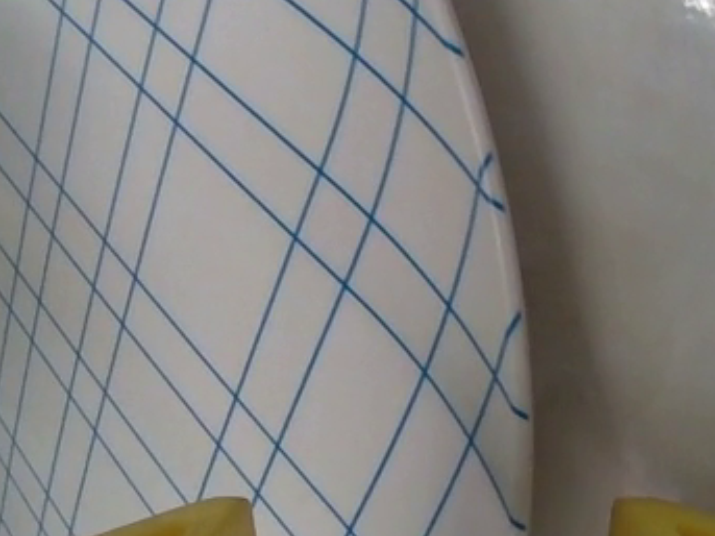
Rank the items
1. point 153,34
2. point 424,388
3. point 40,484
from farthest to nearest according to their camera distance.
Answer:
point 40,484
point 153,34
point 424,388

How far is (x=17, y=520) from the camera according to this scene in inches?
9.37

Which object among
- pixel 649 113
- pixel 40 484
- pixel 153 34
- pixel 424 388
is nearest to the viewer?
pixel 649 113

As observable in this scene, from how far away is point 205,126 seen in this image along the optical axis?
0.148 m

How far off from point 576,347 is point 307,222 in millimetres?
48

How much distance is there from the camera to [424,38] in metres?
0.106

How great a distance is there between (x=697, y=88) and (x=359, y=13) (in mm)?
50

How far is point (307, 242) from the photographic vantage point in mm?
132

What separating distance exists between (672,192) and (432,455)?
0.052 metres

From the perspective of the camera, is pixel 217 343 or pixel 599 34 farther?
pixel 217 343

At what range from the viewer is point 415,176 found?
0.368 feet

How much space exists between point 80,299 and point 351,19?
0.347ft

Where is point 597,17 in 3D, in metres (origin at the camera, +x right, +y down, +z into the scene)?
(0.028, -0.029, 0.093)

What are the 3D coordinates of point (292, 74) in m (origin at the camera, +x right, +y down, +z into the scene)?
(-0.010, -0.031, 0.129)

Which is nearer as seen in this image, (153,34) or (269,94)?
(269,94)

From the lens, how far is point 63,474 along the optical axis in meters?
0.215

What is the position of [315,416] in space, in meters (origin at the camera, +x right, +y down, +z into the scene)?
(-0.007, 0.024, 0.137)

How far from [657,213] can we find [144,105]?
0.105 metres

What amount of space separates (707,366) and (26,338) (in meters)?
0.176

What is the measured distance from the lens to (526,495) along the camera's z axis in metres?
0.106

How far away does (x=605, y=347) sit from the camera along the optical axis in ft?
0.330

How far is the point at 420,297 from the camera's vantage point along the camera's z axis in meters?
0.114
